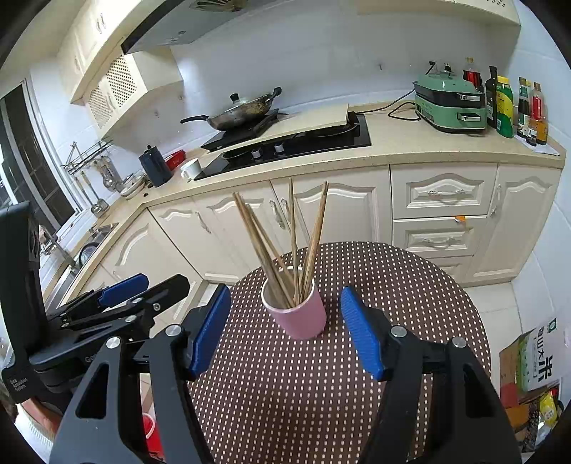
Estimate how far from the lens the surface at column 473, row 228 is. About 60.5 cm.
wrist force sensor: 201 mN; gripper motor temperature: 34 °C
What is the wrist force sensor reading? 201 mN
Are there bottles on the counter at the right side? Yes, there are.
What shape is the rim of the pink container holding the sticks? The rim of the pink container is round.
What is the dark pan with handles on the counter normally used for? Cooking food
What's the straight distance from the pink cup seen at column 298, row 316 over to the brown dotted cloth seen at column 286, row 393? About 13.6 cm.
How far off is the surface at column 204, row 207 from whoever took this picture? About 93.1 cm.
